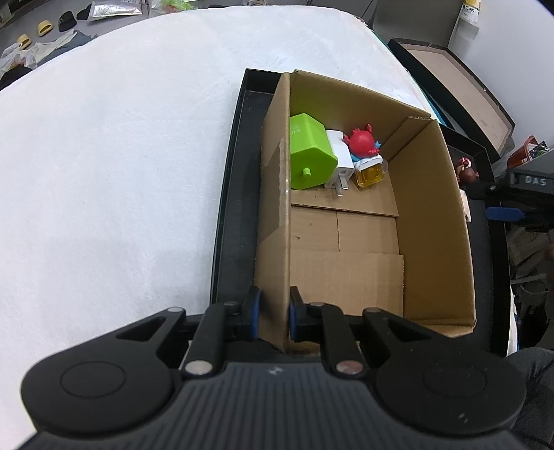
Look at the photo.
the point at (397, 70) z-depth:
371 mm
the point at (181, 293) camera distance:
208 mm
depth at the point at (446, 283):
184 mm
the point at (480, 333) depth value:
270 mm
